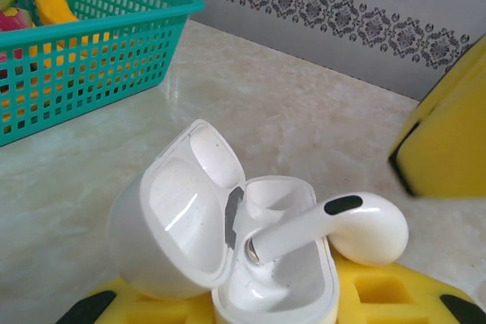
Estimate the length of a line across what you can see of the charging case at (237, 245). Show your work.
Real size ≈ 3.9 cm
Edge pixels: (132, 182), (337, 306)
Size in pixels = √((337 - 132)² + (306 - 182)²) = 240 px
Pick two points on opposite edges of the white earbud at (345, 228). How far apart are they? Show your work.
Real size ≈ 2.9 cm
Edge pixels: (264, 228), (407, 228)
Size in pixels = 407 - 264 = 143 px
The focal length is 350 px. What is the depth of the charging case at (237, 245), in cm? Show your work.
Distance from the camera = focal length · real size / size in pixels = 350 · 3.9 / 240 = 5.7 cm
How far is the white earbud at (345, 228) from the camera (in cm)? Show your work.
Distance from the camera = focal length · real size / size in pixels = 350 · 2.9 / 143 = 7.1 cm
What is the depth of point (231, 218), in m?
0.075
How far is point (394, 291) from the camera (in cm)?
6.7
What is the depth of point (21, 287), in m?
0.195
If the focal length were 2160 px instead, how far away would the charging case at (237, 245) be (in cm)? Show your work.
Distance from the camera = focal length · real size / size in pixels = 2160 · 3.9 / 240 = 35.1 cm
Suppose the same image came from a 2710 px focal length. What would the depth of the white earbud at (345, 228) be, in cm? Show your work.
Distance from the camera = focal length · real size / size in pixels = 2710 · 2.9 / 143 = 55.0 cm
